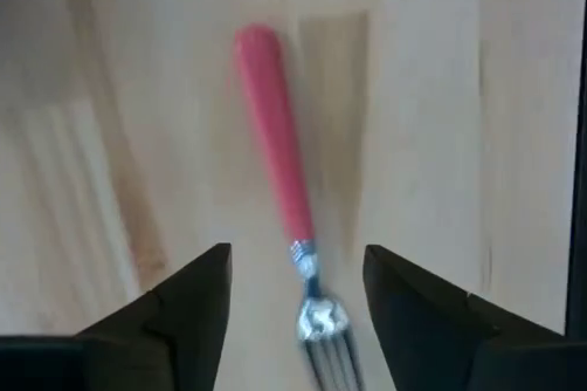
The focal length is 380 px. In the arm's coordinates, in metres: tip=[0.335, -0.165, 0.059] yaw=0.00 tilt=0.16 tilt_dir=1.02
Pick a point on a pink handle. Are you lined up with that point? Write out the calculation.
Pink handle: at (256, 47)
Where the gripper would land: (280, 205)
Offset right in the picture ≈ -0.010 m
Offset up in the picture ≈ 0.070 m
Picture right, in the arm's axes = (cos(yaw), sin(yaw)) = (cos(0.00), sin(0.00)) = (1.000, 0.000)
Picture up, in the arm's axes = (-sin(yaw), cos(yaw)) = (0.000, 1.000)
Move = offset right * picture right + offset up * picture up = -0.010 * (1.000, 0.000) + 0.070 * (0.000, 1.000) = (-0.010, 0.070) m
Goal = tip + move = (0.335, -0.165) + (-0.010, 0.070) = (0.325, -0.095) m
Length of the move = sqrt((-0.010)^2 + 0.070^2) = 0.071 m
Lined up (within 0.02 m)? 0.071 >= 0.02, so no
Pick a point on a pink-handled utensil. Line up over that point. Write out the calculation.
Pink-handled utensil: at (323, 324)
Where the gripper would land: (280, 205)
Offset right in the picture ≈ 0.023 m
Offset up in the picture ≈ -0.066 m
Picture right, in the arm's axes = (cos(yaw), sin(yaw)) = (cos(0.00), sin(0.00)) = (1.000, 0.000)
Picture up, in the arm's axes = (-sin(yaw), cos(yaw)) = (0.000, 1.000)
Move = offset right * picture right + offset up * picture up = 0.023 * (1.000, 0.000) + (-0.066) * (0.000, 1.000) = (0.023, -0.066) m
Goal = tip + move = (0.335, -0.165) + (0.023, -0.066) = (0.358, -0.231) m
Length of the move = sqrt(0.023^2 + (-0.066)^2) = 0.070 m
Lined up before the move (within 0.02 m)? 0.070 >= 0.02, so no
